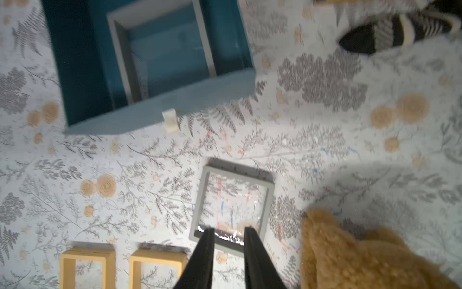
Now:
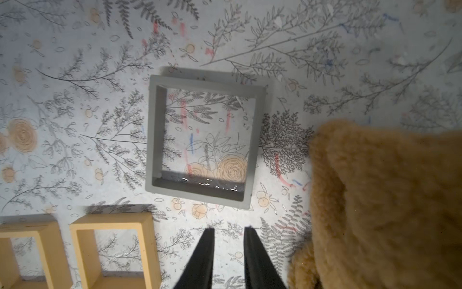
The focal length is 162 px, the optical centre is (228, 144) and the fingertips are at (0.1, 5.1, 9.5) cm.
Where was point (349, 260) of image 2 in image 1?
out of view
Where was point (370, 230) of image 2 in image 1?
out of view
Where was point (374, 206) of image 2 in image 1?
[325, 278]
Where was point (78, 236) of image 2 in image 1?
[133, 266]
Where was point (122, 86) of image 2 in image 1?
[181, 164]
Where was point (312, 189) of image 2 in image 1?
[301, 255]
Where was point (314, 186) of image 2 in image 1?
[303, 253]
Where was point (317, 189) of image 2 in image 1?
[304, 256]
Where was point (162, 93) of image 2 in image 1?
[208, 175]
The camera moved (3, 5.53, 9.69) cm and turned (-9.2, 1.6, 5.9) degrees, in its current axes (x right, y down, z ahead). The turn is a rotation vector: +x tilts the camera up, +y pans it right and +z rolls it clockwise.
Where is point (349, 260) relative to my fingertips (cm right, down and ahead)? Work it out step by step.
In image 1: out of view, so can't triangulate
Depth ≈ 9.5 cm
Right of the camera ≈ 7.1 cm
Down from the camera ≈ 6.4 cm
Offset = (right, down, depth) - fingertips = (7.1, 6.4, 9.5) - (0.1, 5.1, 9.5) = (7.0, 1.3, 0.0) cm
If I closed now, would that point be between the fingertips? no
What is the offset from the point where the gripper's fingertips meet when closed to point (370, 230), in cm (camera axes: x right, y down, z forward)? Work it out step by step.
In image 1: out of view, so can't triangulate
Depth ≈ 8.0 cm
Right of the camera ≈ 7.0 cm
Down from the camera ≈ 4.0 cm
Offset = (right, down, depth) - fingertips = (7.0, 4.0, 8.0) - (0.1, 5.1, 9.5) = (6.9, -1.1, -1.5) cm
If I closed now, would that point be between the fingertips? no
